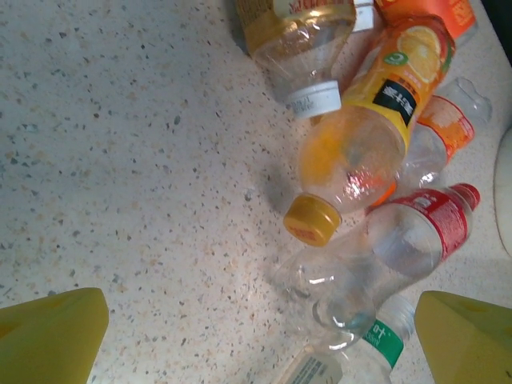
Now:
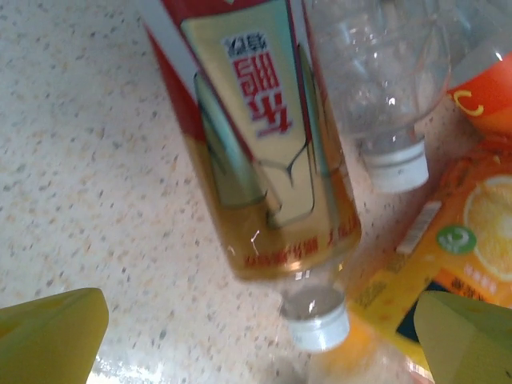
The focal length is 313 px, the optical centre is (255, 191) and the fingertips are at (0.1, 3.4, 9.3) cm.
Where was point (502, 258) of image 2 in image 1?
[422, 68]
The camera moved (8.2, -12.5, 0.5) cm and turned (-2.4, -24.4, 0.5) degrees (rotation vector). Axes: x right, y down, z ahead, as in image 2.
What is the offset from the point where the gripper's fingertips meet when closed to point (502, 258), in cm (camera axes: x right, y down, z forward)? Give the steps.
Match in image 1: (422, 68)
Lens distortion: small
Without the rotation = (422, 68) rotated by (2.4, 24.4, -0.5) degrees = (669, -11)
Disparity in y = -11 − 258 = -269 px
Pixels from centre = -11 − 191 = -202 px
Depth = (focal length × move down − pixels from centre × move ahead) / disparity = (313 × (-12.5) − (-202) × 0.5) / (-269) = (-3912.5 − (-101)) / (-269) = -3811.5 / (-269) = 14.2 cm
Right of the camera ≈ 11.4 cm
Down from the camera ≈ 3.1 cm
From the fingertips = (right, down, depth) − fingertips = (11.4, 3.1, 14.2) − (0.1, 3.4, 9.3) = (11.3, -0.3, 4.9) cm
Between the fingers? no
